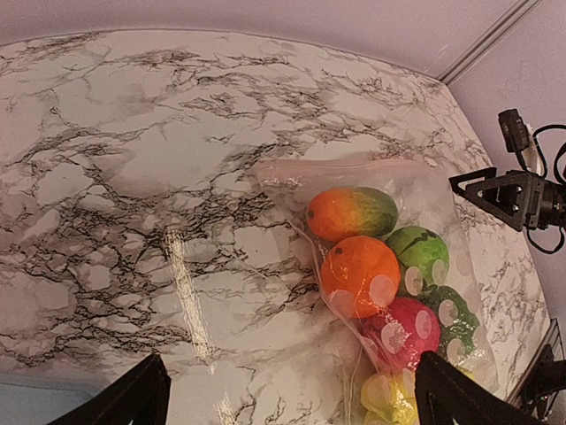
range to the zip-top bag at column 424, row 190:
0.432 metres
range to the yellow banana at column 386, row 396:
0.221 metres
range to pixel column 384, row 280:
0.236 metres
